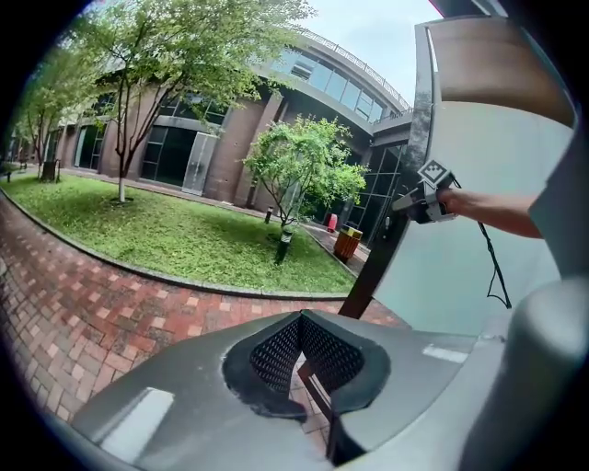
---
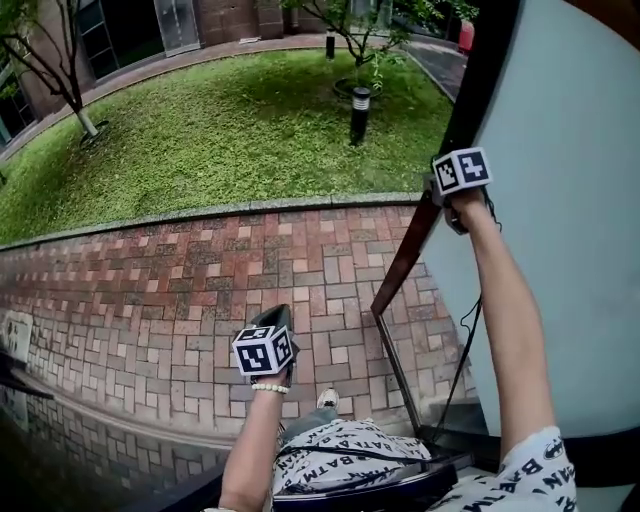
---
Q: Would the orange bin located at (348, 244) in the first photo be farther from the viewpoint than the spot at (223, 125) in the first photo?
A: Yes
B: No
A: B
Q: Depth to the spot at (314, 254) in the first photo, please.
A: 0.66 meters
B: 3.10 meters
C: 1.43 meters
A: B
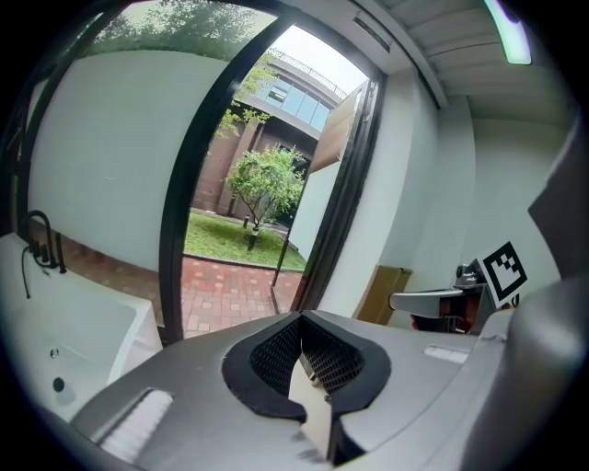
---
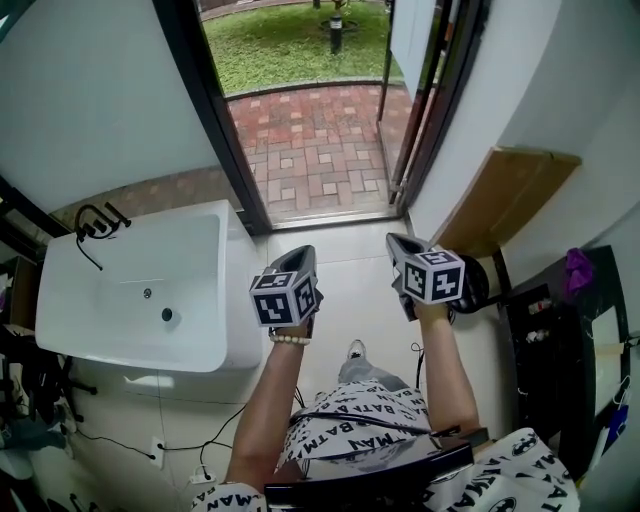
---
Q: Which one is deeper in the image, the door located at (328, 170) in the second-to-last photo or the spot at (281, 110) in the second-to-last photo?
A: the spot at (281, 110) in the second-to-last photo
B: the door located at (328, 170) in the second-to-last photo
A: A
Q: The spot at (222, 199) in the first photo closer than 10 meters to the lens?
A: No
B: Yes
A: B
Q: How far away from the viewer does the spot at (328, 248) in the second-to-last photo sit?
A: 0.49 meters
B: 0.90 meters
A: B
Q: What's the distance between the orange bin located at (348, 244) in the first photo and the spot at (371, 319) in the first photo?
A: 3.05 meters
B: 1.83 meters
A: B
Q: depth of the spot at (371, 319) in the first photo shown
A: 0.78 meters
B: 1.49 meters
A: B
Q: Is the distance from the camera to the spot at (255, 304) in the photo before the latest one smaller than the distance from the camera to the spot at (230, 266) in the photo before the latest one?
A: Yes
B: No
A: A
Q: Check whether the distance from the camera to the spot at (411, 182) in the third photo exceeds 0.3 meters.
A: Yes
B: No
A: A
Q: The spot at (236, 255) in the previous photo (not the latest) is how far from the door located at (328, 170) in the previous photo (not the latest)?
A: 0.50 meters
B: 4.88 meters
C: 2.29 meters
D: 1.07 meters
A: C
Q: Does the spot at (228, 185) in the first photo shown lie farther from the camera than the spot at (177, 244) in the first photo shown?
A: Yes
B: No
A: A
